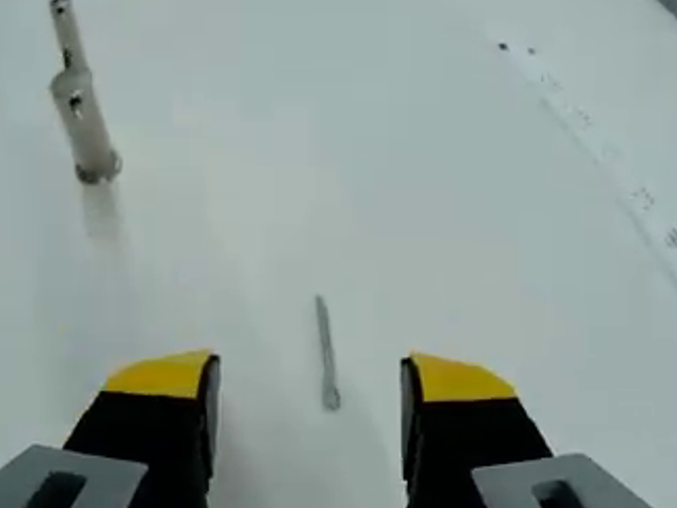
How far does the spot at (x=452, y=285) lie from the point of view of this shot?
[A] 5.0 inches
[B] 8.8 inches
[B] 8.8 inches
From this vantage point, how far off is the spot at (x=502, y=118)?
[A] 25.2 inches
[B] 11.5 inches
[B] 11.5 inches
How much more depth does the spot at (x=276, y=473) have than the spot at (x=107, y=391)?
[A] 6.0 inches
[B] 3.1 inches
[B] 3.1 inches
